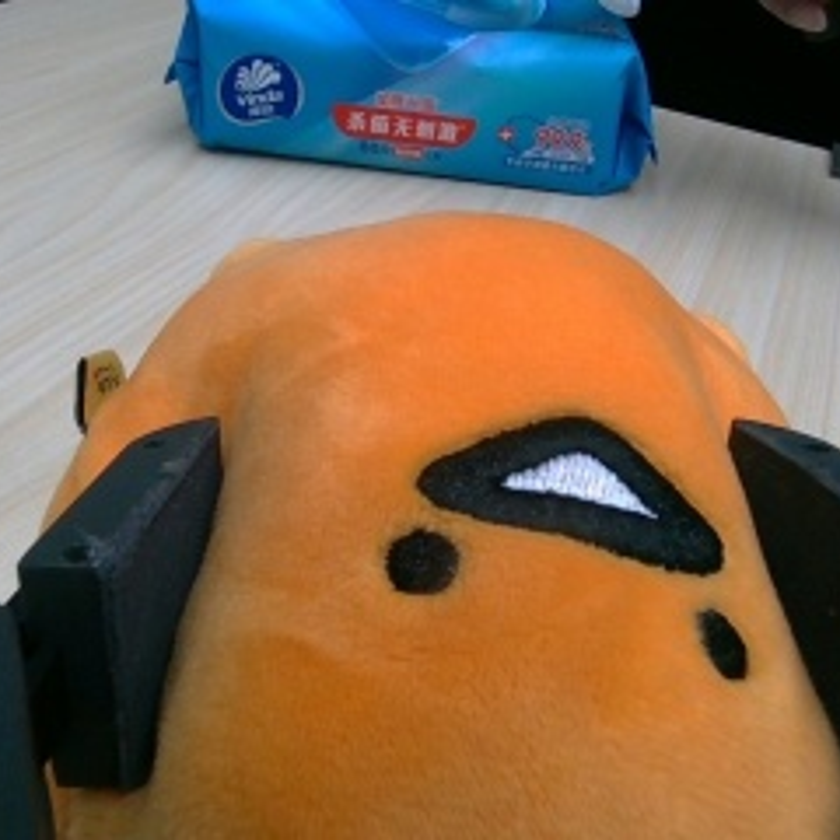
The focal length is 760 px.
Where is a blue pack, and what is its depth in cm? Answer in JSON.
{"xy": [453, 89], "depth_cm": 31.2}
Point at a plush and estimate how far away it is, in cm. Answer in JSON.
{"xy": [484, 656], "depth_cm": 6.5}
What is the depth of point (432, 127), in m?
0.321
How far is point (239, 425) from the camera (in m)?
0.091
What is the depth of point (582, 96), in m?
0.312
